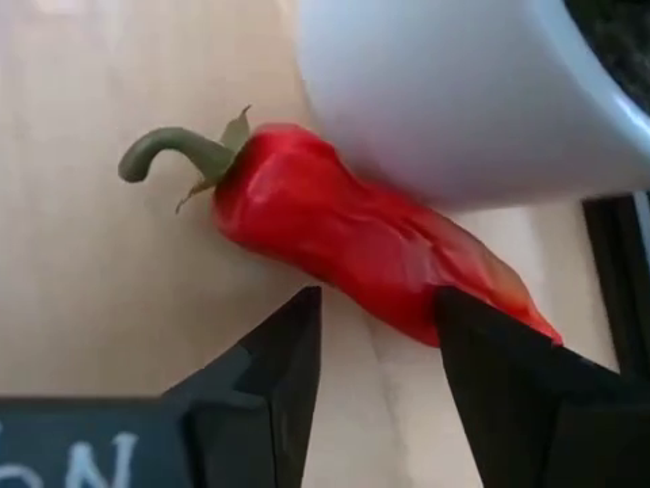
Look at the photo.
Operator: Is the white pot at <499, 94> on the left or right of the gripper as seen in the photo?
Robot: right
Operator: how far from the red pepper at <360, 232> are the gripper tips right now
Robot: 2.2 centimeters
